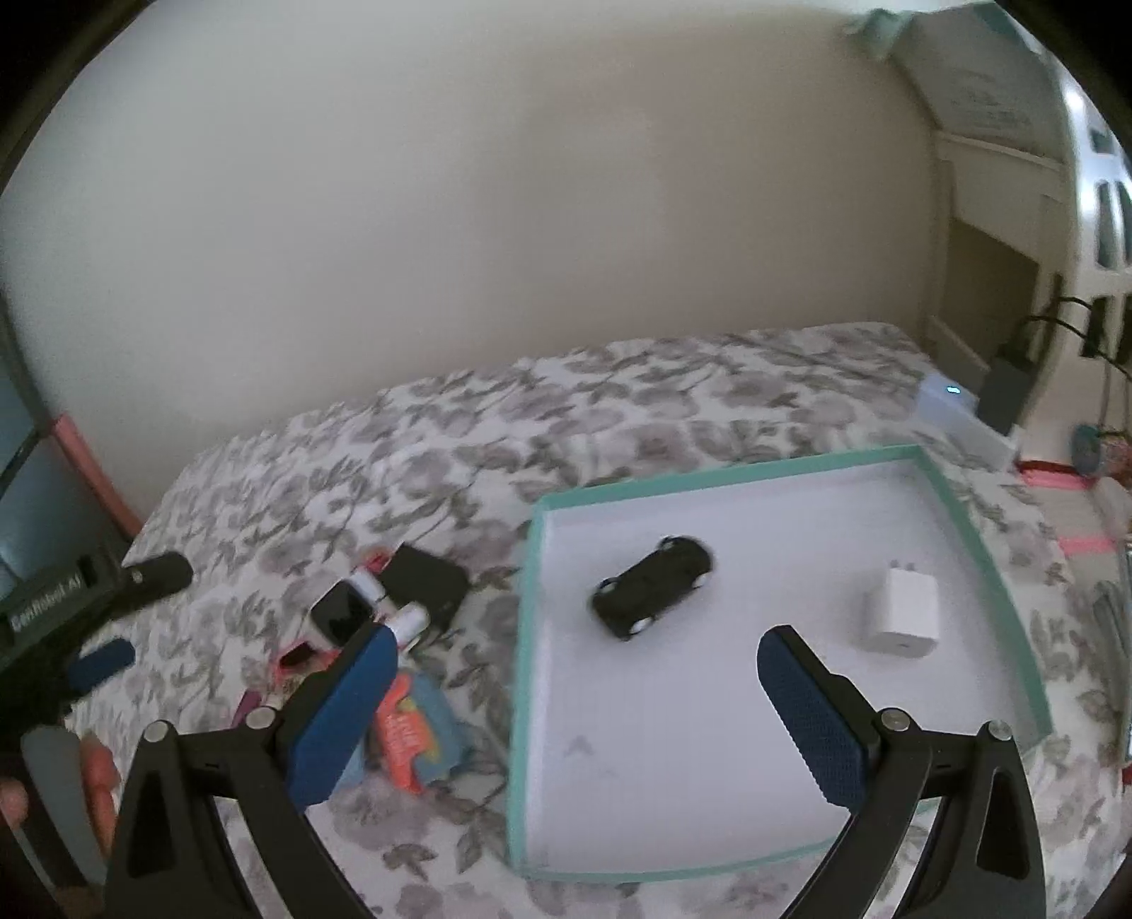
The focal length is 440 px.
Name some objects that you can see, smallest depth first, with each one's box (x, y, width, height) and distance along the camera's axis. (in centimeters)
1. white charger adapter: [864, 563, 76, 94], 17.6 cm
2. white board with teal frame: [507, 446, 544, 437], 18.8 cm
3. orange and blue packet: [374, 669, 96, 125], 20.2 cm
4. black toy car: [591, 537, 122, 103], 22.7 cm
5. small white cylinder: [383, 603, 47, 45], 23.7 cm

